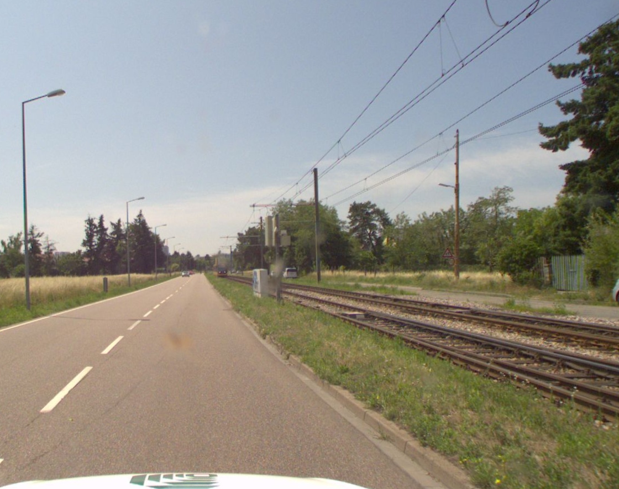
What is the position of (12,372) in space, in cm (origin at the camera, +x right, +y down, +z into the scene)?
(-457, 196, 735)

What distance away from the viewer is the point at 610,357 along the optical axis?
1067 cm

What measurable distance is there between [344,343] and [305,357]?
0.89 m

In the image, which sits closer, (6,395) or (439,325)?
(6,395)

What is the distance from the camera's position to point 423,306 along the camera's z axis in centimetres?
2322

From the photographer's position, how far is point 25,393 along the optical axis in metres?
6.13

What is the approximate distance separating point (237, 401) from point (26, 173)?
16954 mm

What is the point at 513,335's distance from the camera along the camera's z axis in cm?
1355

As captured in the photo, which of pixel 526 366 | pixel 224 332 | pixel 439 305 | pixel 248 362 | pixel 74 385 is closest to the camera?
pixel 74 385

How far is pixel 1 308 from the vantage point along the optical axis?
1809cm

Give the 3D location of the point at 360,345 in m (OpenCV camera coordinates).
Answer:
(0.68, 1.60, 8.99)

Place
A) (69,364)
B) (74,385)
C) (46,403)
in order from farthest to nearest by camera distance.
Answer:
(69,364) → (74,385) → (46,403)

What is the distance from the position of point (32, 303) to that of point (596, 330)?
1967 centimetres

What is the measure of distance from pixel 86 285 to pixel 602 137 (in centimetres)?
3243

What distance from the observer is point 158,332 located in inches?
529

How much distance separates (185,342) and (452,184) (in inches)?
1408

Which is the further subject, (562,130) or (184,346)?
(562,130)

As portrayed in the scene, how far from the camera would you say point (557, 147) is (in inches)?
1546

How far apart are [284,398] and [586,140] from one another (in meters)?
34.7

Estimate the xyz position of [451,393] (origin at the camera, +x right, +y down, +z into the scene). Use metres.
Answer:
(1.33, 1.50, 5.95)

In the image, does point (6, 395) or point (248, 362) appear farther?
point (248, 362)

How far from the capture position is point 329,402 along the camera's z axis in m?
6.42

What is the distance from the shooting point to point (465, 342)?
41.4ft
